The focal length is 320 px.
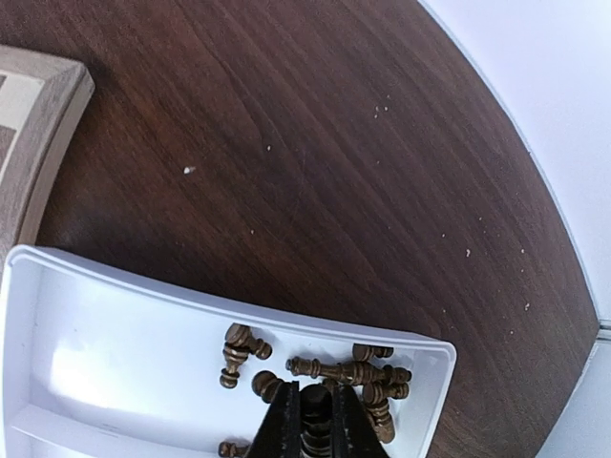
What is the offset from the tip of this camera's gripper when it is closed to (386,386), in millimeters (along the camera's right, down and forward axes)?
(50, 55, 107)

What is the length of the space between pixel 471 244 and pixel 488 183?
0.212ft

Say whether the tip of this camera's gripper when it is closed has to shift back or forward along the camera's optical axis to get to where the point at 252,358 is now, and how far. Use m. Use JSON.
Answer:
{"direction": "forward", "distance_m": 0.090}

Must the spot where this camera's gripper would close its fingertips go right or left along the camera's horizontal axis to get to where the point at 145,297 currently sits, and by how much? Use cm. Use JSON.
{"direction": "left", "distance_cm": 7.8}

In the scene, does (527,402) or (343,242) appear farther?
(527,402)

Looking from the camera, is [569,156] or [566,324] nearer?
[569,156]

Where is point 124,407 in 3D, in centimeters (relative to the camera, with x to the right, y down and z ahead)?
(-11.2, 11.0, 15.3)

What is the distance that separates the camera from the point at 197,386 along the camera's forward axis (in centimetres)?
17.0

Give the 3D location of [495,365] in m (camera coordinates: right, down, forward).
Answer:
(0.177, 0.133, 0.256)

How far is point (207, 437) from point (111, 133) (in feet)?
0.654

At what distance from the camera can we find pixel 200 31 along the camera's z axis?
0.636 feet

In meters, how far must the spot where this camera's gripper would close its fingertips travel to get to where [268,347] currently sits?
0.096

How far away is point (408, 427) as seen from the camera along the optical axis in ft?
0.638

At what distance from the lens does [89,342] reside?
0.494 ft

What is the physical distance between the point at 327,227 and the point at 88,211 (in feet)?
0.499

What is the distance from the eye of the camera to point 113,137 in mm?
170

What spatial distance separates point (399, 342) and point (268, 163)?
136mm

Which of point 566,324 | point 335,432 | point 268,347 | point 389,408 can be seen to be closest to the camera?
point 335,432

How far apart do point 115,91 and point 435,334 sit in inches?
11.46

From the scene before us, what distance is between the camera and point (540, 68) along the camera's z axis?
9.83 inches

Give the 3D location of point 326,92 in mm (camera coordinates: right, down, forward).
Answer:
(12, -97, 221)

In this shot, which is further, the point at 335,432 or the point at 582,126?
the point at 582,126

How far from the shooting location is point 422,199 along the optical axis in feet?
0.788

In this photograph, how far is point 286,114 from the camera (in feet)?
0.687

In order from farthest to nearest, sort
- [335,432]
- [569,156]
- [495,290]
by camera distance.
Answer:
1. [569,156]
2. [495,290]
3. [335,432]

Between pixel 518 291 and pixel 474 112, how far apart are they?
0.601 feet

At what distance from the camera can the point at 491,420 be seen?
0.829 ft
